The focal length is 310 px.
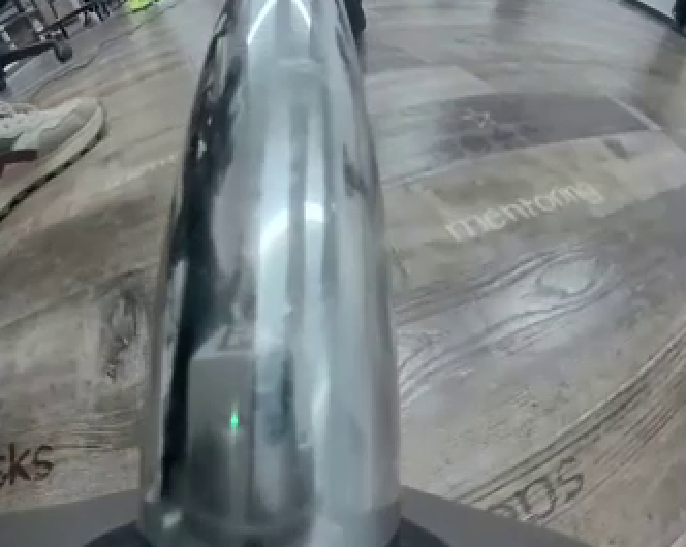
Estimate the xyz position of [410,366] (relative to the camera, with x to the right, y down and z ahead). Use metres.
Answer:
(0.035, 0.046, 0.158)

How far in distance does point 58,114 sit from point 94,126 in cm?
4.5

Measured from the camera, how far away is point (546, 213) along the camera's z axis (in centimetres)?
23.1

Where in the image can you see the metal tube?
[273,215]

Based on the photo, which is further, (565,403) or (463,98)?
(463,98)

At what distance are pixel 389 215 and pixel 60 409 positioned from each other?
24.0 centimetres

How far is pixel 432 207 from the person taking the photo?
0.232m

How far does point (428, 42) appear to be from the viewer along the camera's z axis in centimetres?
48.5

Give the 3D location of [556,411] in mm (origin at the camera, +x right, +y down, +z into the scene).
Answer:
(113, 66, 143)

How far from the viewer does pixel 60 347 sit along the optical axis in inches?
5.51

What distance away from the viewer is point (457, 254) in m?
0.204

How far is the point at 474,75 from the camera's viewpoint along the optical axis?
1.290ft

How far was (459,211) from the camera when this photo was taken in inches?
9.05

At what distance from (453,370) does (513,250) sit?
0.100 meters

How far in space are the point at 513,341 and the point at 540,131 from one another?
0.260 meters

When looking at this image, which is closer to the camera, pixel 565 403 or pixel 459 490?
pixel 459 490

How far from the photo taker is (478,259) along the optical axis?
202 mm

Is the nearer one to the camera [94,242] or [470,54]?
[94,242]

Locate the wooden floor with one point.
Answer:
(610, 314)
